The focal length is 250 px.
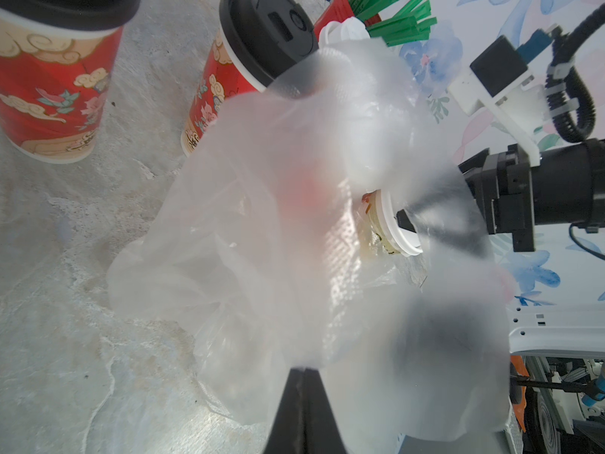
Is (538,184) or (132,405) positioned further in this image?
(132,405)

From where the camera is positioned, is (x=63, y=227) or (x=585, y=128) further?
(x=63, y=227)

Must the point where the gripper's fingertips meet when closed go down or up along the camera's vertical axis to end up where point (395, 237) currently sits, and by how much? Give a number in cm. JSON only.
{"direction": "up", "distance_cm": 4.2}

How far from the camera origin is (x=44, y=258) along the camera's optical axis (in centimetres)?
21.2

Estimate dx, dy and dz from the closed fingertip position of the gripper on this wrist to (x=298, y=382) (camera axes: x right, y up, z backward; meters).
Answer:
(-0.004, 0.005, 0.013)

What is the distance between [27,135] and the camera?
0.196 meters

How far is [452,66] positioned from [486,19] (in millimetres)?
90

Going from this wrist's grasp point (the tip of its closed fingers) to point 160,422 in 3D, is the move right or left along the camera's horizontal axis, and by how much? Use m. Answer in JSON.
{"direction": "left", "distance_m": 0.130}

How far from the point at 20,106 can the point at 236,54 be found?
140 millimetres

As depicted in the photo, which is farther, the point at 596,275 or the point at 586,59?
the point at 596,275

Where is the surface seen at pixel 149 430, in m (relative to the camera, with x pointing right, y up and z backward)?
(-0.134, -0.168, -0.223)

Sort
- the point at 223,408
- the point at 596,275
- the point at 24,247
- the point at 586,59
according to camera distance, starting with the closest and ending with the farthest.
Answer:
the point at 24,247
the point at 223,408
the point at 586,59
the point at 596,275

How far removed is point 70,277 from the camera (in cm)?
21.9

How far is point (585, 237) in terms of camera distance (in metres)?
0.531

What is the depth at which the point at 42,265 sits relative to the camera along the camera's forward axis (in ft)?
0.690

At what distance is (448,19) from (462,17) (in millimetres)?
28

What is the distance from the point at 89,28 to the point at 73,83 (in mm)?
48

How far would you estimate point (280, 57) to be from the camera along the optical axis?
0.607ft

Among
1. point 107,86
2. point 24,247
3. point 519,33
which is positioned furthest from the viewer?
point 519,33

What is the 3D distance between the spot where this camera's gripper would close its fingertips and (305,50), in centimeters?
21.4

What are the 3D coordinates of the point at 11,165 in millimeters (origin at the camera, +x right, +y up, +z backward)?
(-239, 48, -215)

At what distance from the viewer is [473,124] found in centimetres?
59.4

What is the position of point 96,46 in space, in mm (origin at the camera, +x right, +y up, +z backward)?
(-111, 91, -141)

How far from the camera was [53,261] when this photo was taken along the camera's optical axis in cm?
21.5

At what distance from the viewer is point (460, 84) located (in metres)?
0.202

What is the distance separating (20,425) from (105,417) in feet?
0.163

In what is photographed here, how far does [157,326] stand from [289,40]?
264 millimetres
